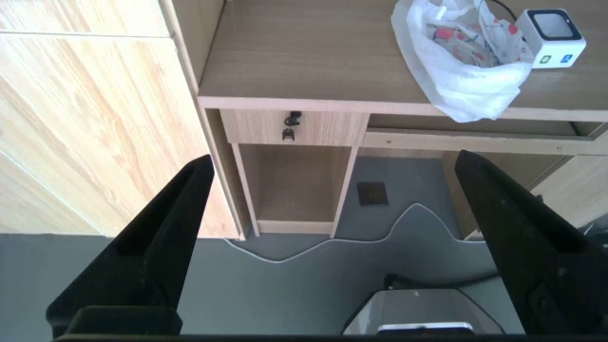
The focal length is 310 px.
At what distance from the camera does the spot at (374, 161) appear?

1351 millimeters

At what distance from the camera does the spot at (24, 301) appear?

1016 millimeters

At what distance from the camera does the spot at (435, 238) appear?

1179 millimeters

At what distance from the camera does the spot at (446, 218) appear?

1225 millimeters

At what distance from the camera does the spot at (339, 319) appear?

1017 millimeters

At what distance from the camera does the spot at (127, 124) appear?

616 millimeters

